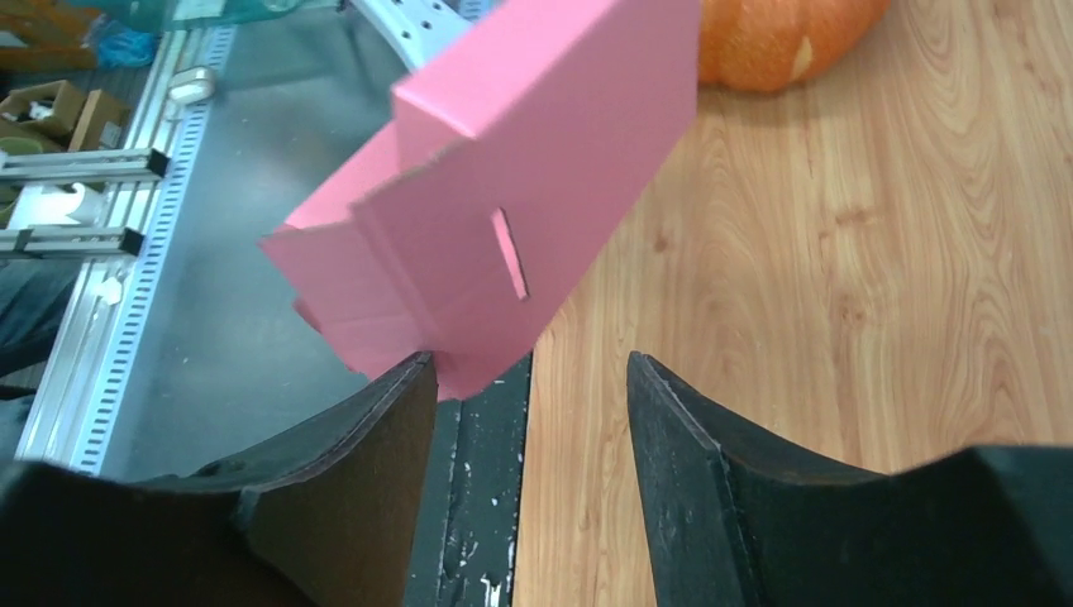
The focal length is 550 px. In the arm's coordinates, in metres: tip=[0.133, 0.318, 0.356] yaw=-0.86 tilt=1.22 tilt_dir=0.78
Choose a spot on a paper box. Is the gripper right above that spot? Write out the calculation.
Paper box: pixel (437, 247)
Spot straight below the gripper: (604, 452)
Offset right in the image ≈ -0.007 m
Offset up in the image ≈ 0.019 m
Image right, in the arm's axes = (cos(yaw), sin(yaw)) = (cos(-0.86), sin(-0.86)) = (0.652, -0.758)
Image up, in the arm's axes = (-sin(yaw), cos(yaw)) = (0.758, 0.652)
Move = offset right × image right + offset up × image up = -0.007 × (0.652, -0.758) + 0.019 × (0.758, 0.652) = (0.010, 0.018) m
Goal = tip + move = (0.133, 0.318) + (0.010, 0.018) = (0.143, 0.336) m
Length of the move = √(0.010² + 0.018²) = 0.021 m
Lined up (within 0.02 m)? 0.021 ≥ 0.02, so no
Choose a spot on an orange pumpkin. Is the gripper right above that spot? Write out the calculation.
Orange pumpkin: pixel (772, 41)
Spot straight below the gripper: (604, 452)
Offset right in the image ≈ 0.160 m
Offset up in the image ≈ 0.313 m
Image right, in the arm's axes = (cos(yaw), sin(yaw)) = (cos(-0.86), sin(-0.86)) = (0.652, -0.758)
Image up, in the arm's axes = (-sin(yaw), cos(yaw)) = (0.758, 0.652)
Move = offset right × image right + offset up × image up = 0.160 × (0.652, -0.758) + 0.313 × (0.758, 0.652) = (0.342, 0.083) m
Goal = tip + move = (0.133, 0.318) + (0.342, 0.083) = (0.475, 0.401) m
Length of the move = √(0.342² + 0.083²) = 0.352 m
Lined up (within 0.02 m)? 0.352 ≥ 0.02, so no
